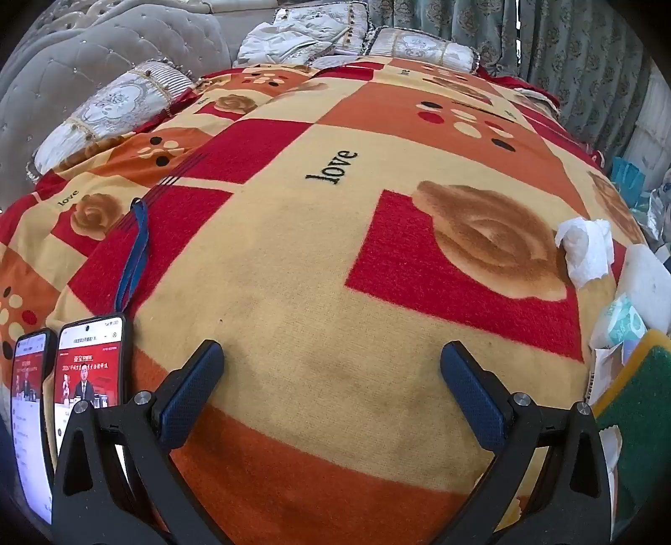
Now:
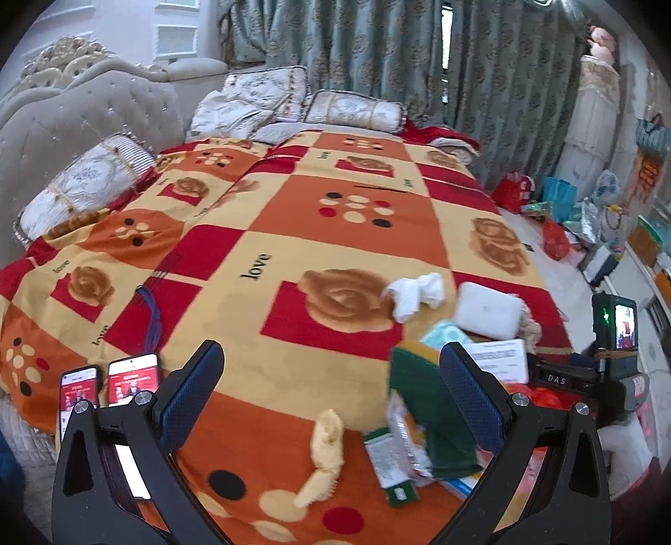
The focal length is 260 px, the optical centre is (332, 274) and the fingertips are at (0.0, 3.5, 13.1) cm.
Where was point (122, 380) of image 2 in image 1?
[71, 363]
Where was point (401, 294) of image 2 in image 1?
[590, 242]
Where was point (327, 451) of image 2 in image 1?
out of view
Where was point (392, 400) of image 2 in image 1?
[606, 445]
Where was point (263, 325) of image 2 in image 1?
[354, 269]
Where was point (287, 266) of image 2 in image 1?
[387, 169]
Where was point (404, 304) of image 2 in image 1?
[595, 258]
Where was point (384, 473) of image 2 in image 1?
out of view
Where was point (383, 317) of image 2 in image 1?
[554, 276]
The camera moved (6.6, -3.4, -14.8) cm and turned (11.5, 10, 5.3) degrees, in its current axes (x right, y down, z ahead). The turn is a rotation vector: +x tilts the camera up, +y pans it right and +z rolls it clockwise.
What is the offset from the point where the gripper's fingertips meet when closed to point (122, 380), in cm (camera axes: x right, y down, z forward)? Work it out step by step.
Same point in image 1: (71, 363)
Lens distortion: too large to triangulate
Estimated depth ≈ 19.4 cm
Right of the camera ≈ -22.9 cm
Down from the camera ≈ 11.5 cm
Offset = (right, down, depth) - fingertips = (-22.9, 11.5, 19.4) - (0.0, 3.5, 13.1) = (-22.9, 8.0, 6.3) cm
If I closed now, would that point be between the fingertips? no
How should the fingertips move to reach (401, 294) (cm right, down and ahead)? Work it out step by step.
Same point in image 1: (590, 242)
Lens distortion: too large to triangulate
Estimated depth ≈ 28.4 cm
Right of the camera ≈ 7.8 cm
Down from the camera ≈ 2.3 cm
Offset = (right, down, depth) - fingertips = (7.8, 2.3, 28.4) - (0.0, 3.5, 13.1) = (7.8, -1.2, 15.3) cm
If I closed now, would that point be between the fingertips? no
